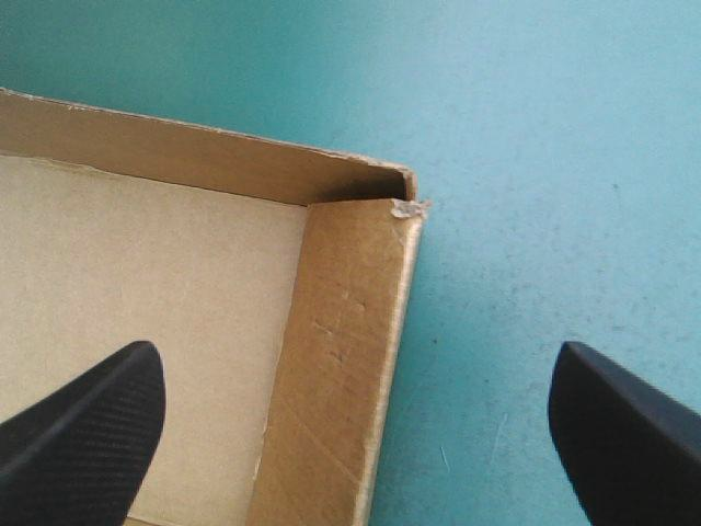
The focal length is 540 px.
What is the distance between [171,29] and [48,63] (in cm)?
7.7

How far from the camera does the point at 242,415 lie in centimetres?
28.1

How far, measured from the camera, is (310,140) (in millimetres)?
296

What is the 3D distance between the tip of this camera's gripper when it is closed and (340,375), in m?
0.078

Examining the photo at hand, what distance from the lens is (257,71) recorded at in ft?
0.999

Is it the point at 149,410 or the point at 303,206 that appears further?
the point at 303,206

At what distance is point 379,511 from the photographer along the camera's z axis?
0.271 m

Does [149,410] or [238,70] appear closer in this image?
[149,410]

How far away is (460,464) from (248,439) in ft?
0.353

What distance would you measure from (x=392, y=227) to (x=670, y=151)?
0.171 m

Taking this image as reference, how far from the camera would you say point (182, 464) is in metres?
0.282

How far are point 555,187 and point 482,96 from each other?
0.060m

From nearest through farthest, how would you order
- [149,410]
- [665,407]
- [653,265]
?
[665,407] → [149,410] → [653,265]

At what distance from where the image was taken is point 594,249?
0.268 metres

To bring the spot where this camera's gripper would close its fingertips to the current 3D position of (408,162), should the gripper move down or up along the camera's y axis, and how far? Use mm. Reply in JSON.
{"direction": "up", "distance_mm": 72}

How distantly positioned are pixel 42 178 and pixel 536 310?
0.281 meters

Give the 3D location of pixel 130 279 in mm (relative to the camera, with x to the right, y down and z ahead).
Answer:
(-120, 23, 299)

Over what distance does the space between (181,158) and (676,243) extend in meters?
0.236

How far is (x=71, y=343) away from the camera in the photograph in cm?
29.9

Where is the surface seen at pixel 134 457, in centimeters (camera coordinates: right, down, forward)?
(-4.2, 4.3, 10.8)

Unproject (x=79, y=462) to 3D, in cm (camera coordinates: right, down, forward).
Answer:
(-4.4, 3.6, 8.8)

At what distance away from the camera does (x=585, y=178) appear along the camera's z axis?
27.2cm

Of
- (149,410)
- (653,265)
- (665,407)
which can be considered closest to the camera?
(665,407)

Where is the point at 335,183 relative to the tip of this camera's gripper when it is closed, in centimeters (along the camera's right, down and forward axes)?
(-0.7, -5.5, 10.2)

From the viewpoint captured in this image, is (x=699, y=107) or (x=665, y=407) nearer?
(x=665, y=407)

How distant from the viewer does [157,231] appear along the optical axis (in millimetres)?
300

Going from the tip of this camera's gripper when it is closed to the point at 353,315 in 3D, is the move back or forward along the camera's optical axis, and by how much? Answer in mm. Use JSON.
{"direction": "forward", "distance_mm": 74}
